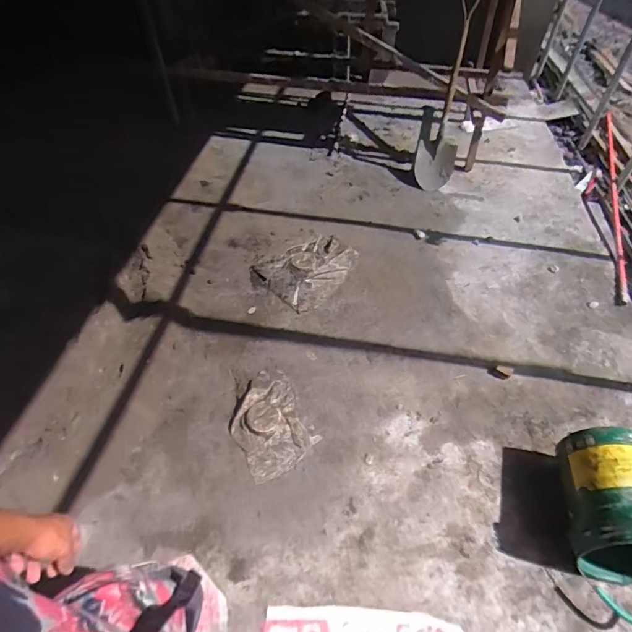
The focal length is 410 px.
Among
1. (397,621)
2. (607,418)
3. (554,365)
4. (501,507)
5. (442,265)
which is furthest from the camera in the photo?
(442,265)

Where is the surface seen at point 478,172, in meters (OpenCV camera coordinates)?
(0.920, -0.811, 2.338)

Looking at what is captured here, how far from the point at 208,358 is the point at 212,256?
589 mm

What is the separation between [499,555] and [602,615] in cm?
26.9

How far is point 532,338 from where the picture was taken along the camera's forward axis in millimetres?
1670

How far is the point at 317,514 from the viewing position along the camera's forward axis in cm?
123.2

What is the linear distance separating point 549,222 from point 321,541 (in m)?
1.849

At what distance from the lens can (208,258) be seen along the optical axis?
1993mm

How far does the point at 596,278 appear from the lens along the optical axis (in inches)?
71.35

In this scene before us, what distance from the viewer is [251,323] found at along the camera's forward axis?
1769mm

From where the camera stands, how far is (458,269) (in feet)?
6.233

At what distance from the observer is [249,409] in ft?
4.646

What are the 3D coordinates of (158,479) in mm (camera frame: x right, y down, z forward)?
(-489, 508, 1286)

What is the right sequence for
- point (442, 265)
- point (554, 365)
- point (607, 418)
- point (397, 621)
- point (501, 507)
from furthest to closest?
point (442, 265), point (554, 365), point (607, 418), point (501, 507), point (397, 621)

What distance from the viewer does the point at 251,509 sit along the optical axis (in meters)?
1.241

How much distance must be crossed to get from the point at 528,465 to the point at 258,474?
0.860 metres

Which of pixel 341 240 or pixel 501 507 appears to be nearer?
pixel 501 507

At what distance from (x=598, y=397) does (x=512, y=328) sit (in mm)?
386

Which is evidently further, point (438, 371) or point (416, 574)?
point (438, 371)

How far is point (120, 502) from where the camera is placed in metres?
1.241

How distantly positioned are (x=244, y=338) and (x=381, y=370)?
56.6 centimetres

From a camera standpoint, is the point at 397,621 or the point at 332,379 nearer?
the point at 397,621

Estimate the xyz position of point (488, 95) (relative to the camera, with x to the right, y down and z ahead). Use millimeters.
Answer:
(874, -1118, 2101)
